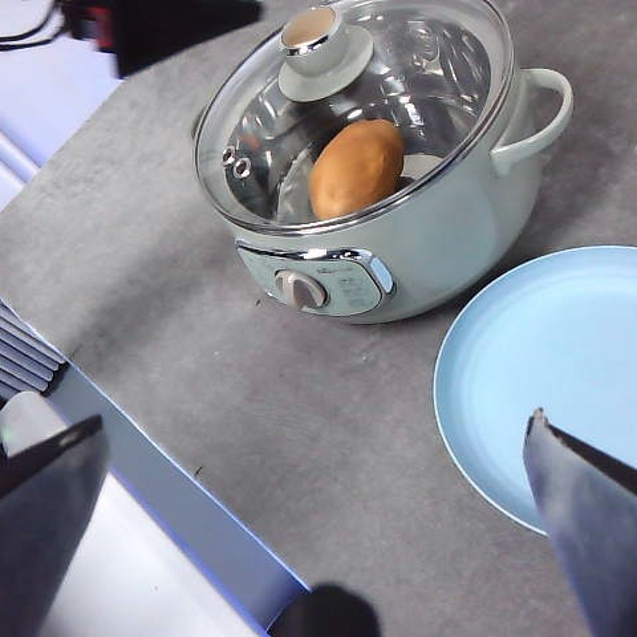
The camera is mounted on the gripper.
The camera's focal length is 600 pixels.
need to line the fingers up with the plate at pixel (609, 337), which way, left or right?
Right, as far as I can tell.
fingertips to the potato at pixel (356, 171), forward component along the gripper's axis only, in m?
Something like 0.335 m.
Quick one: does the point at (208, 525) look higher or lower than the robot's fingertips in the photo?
In the photo, the point at (208, 525) appears lower than the robot's fingertips.
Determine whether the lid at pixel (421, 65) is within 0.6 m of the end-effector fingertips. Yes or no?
yes
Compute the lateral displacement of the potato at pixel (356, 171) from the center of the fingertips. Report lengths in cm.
It comes to 2.9 cm to the right.
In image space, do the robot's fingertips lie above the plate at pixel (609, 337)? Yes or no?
No.
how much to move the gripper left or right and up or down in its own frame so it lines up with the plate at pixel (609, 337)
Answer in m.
Go 0.195 m to the right and 0.086 m down.
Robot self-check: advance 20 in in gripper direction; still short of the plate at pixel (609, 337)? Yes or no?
no
